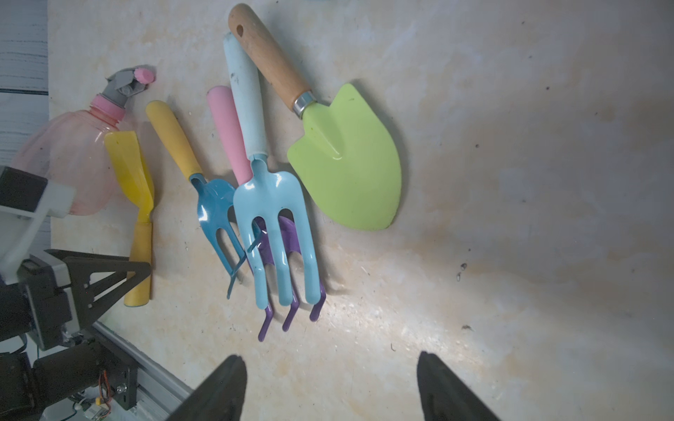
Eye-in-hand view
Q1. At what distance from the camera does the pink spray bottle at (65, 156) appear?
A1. 26.8 cm

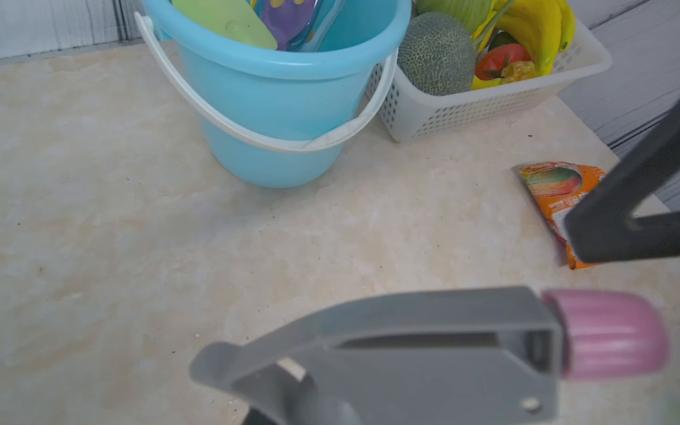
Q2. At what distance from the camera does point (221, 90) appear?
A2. 22.2 cm

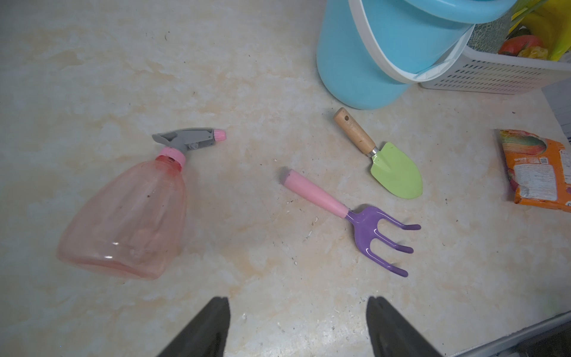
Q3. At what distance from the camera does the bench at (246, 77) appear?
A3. 32.5 cm

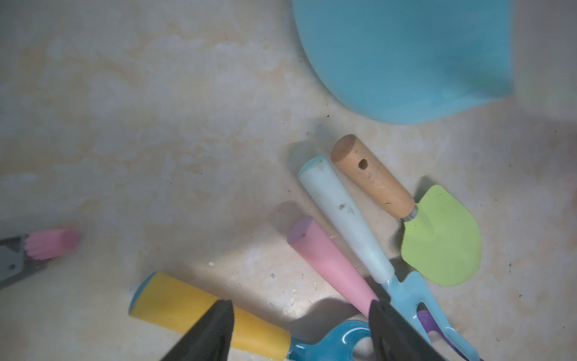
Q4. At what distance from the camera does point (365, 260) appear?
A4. 15.2 cm

